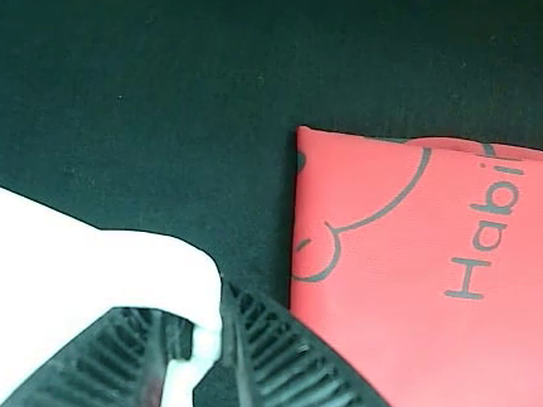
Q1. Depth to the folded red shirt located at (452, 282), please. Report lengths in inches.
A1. Roughly 9.1 inches.

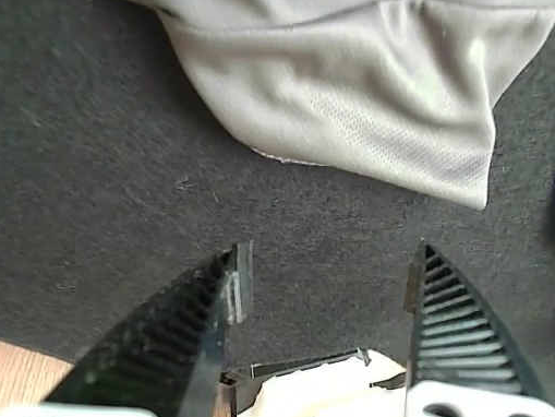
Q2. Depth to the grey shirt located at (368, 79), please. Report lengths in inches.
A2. Roughly 5.6 inches.

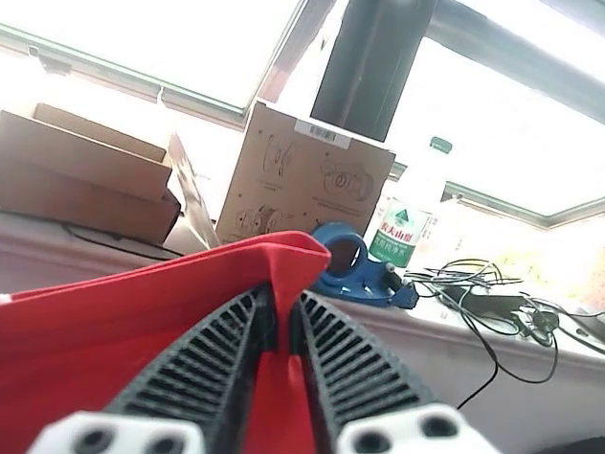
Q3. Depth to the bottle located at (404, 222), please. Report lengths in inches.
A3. Roughly 22.9 inches.

